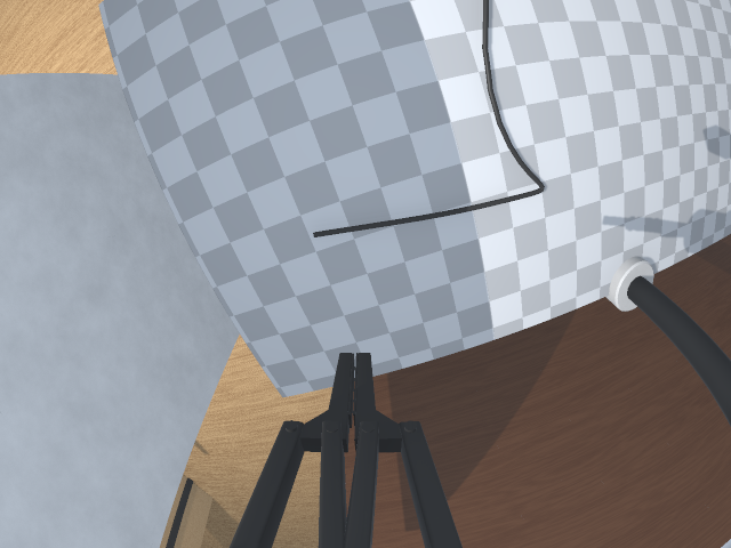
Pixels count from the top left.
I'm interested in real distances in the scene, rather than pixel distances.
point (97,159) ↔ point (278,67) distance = 373 millimetres
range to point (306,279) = 396 millimetres
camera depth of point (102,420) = 303 millimetres
